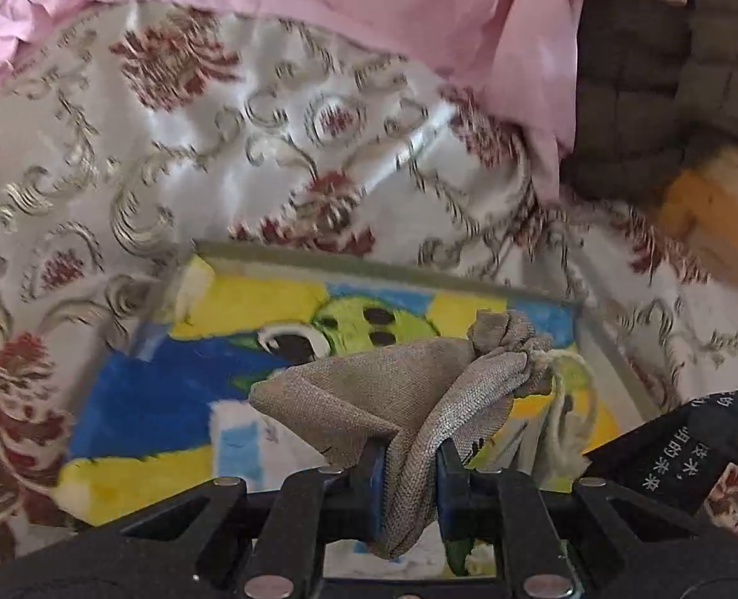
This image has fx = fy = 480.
further back: the grey pouch seen at (404, 399) or the point at (16, 430) - The point at (16, 430)
the colourful box seen at (161, 369) depth (from camera) - 26.6 cm
the point at (298, 183) depth - 41.8 cm
the point at (543, 554) range from camera - 6.2 cm
the point at (627, 65)/the point at (34, 290) farther from lens - The point at (627, 65)
sensor-to-point at (315, 559) distance - 6.6 cm
sensor-to-point at (552, 195) distance - 57.1 cm
